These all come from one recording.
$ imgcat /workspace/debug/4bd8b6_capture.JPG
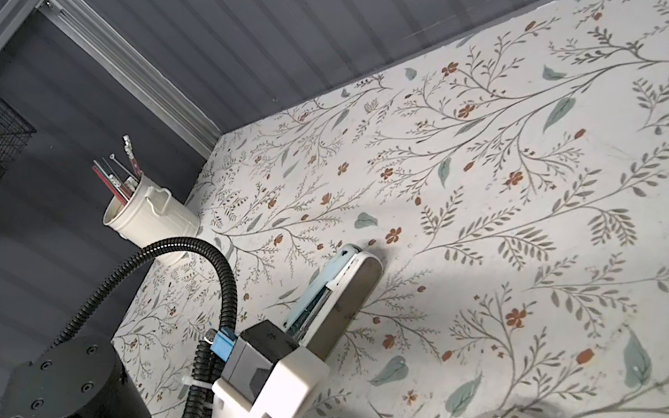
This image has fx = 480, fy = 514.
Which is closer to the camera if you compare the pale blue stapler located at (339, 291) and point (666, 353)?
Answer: point (666, 353)
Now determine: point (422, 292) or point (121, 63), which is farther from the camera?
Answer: point (121, 63)
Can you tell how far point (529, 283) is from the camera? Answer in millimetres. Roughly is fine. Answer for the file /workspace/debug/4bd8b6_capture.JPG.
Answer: 332
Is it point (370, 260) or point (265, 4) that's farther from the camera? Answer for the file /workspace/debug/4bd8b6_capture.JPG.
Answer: point (265, 4)
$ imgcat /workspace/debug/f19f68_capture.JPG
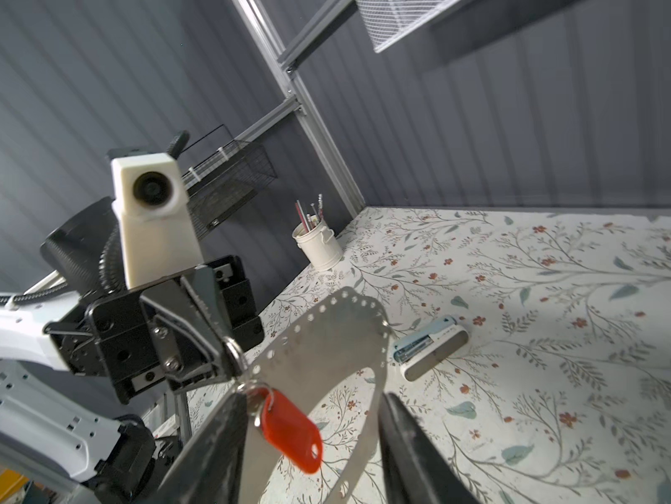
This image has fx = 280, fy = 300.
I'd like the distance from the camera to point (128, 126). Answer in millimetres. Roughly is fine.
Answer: 604
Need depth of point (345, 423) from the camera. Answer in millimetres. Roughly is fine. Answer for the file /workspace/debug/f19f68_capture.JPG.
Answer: 415
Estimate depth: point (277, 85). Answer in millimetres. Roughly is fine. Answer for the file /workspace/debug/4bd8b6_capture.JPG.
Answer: 787
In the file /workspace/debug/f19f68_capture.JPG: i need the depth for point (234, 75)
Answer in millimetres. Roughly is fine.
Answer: 718
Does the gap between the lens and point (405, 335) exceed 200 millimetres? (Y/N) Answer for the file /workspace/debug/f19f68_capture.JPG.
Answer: Y
